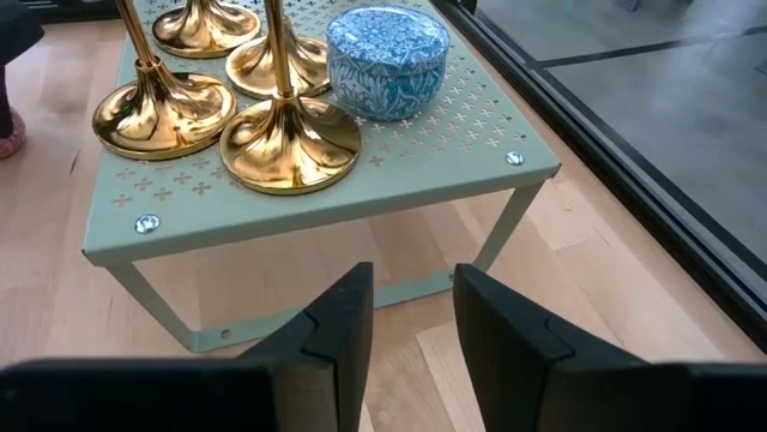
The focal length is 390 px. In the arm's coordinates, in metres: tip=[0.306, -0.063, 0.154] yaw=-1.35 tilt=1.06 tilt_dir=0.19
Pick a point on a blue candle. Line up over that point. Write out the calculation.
Blue candle: at (386, 60)
Spot straight below the gripper: (385, 421)
Gap right in the image ≈ -0.009 m
Gap up in the image ≈ 0.113 m
Image right, in the arm's axes = (cos(yaw), sin(yaw)) = (cos(-1.35), sin(-1.35)) = (0.219, -0.976)
Image up, in the arm's axes = (-sin(yaw), cos(yaw)) = (0.976, 0.219)
Move = gap right · image right + gap up · image up = -0.009 · (0.219, -0.976) + 0.113 · (0.976, 0.219) = (0.108, 0.034) m
Goal = tip + move = (0.306, -0.063) + (0.108, 0.034) = (0.414, -0.029) m
Length of the move = √(0.108² + 0.034²) = 0.113 m
Lined up already (within 0.02 m)? 0.113 ≥ 0.02, so no
